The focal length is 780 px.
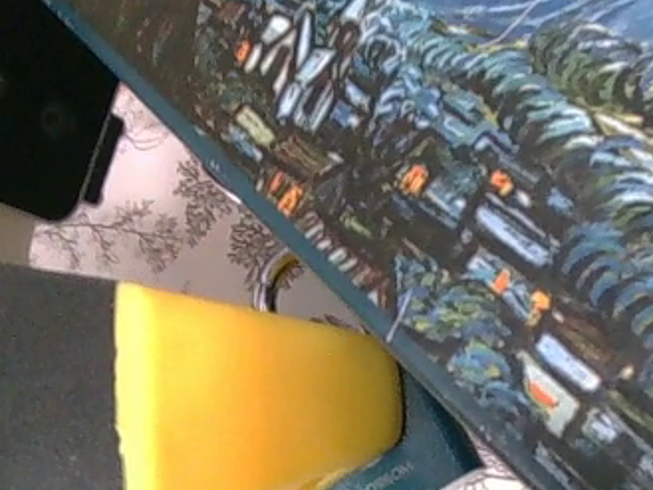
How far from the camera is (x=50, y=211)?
0.554 feet

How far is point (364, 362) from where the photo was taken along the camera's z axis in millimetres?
107

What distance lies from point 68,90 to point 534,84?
0.122 metres

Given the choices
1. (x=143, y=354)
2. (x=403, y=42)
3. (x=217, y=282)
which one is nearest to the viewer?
(x=403, y=42)

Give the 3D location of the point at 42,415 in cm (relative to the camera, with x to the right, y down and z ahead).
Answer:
(-3.7, 2.3, 10.7)

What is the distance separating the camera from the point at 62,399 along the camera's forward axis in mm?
106

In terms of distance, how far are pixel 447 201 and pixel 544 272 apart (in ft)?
0.042

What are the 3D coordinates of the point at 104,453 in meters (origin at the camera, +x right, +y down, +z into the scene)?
(-0.027, 0.026, 0.099)

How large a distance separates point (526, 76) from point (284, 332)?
0.168 ft

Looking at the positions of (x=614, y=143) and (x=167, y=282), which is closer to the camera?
(x=614, y=143)

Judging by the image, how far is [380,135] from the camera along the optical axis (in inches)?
3.19

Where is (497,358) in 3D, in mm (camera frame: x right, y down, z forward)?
(15, 10, 67)

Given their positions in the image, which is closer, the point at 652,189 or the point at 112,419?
the point at 652,189

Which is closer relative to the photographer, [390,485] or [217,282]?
[390,485]

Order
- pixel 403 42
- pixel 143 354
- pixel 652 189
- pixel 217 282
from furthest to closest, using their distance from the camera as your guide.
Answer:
pixel 217 282
pixel 143 354
pixel 403 42
pixel 652 189

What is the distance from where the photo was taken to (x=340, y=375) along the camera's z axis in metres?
0.106

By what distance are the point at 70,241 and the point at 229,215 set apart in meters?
0.084

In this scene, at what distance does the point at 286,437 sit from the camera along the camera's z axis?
3.98 inches

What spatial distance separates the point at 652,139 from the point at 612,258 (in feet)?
0.034

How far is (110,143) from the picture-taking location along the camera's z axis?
0.611 feet

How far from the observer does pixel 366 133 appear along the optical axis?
3.24 inches

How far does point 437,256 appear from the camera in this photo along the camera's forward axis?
7.3 centimetres

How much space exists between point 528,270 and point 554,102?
15 millimetres
